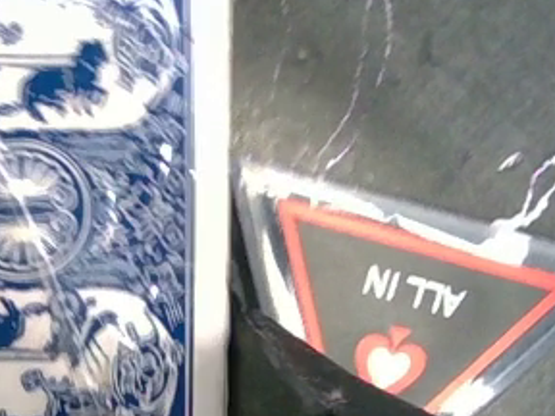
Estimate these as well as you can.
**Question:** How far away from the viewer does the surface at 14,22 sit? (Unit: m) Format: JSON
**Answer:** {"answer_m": 0.115}

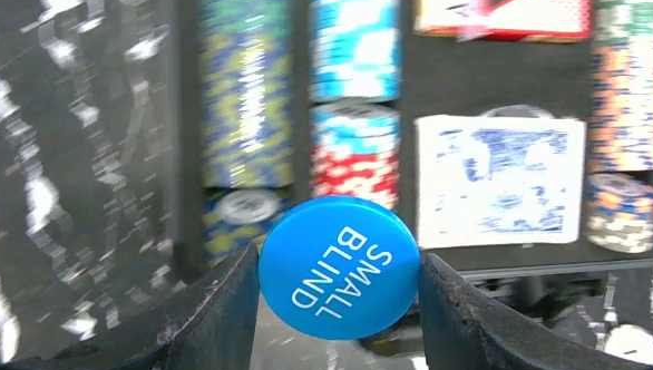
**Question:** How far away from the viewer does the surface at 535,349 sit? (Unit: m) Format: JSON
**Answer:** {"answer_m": 0.072}

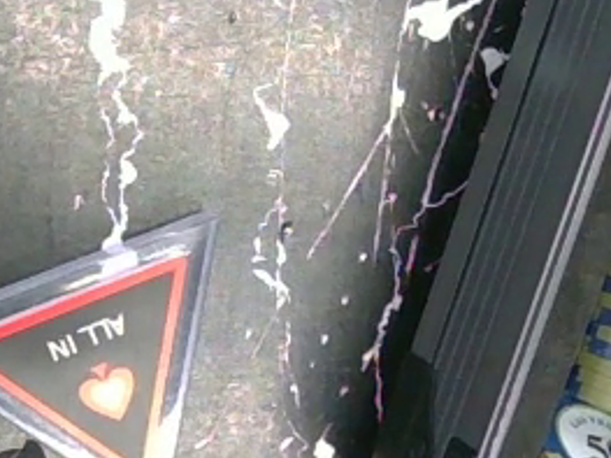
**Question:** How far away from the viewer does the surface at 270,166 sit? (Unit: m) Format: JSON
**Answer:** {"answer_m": 0.233}

